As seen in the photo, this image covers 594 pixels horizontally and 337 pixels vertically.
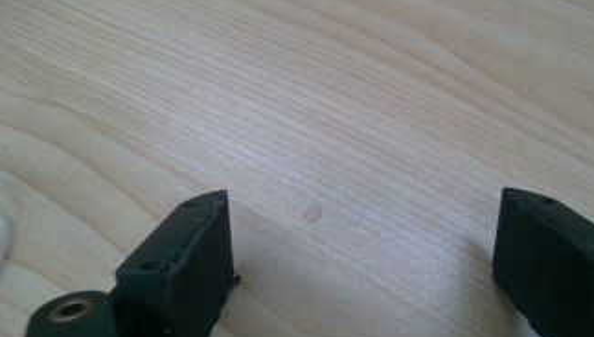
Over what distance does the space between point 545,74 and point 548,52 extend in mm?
12

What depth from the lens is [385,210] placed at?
112 mm

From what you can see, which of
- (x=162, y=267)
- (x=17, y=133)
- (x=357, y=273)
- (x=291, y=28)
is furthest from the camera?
(x=291, y=28)

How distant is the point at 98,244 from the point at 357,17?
120 millimetres

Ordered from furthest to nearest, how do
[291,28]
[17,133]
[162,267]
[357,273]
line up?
[291,28] > [17,133] > [357,273] > [162,267]

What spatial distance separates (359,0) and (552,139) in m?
0.09

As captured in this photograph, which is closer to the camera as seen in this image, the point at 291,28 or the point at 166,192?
the point at 166,192

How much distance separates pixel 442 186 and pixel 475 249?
0.02m

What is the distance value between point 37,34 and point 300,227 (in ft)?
0.43

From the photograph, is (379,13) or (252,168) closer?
(252,168)

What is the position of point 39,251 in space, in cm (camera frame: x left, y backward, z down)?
(6.9, -11.1, 2.2)

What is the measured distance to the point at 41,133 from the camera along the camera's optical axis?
0.13 meters

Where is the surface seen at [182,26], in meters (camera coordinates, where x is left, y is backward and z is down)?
(0.043, -0.159, -0.054)

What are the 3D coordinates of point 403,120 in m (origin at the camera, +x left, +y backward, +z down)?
(-0.035, -0.129, -0.016)

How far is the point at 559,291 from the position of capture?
0.219ft

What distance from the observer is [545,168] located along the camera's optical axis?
0.381 ft

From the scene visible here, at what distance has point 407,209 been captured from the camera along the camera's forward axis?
0.365ft

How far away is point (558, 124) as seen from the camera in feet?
0.41

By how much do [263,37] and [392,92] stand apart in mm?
54

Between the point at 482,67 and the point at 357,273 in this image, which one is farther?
the point at 482,67

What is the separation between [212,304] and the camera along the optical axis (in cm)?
7.9

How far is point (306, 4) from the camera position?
16.3 centimetres

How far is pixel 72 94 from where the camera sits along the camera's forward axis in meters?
0.14
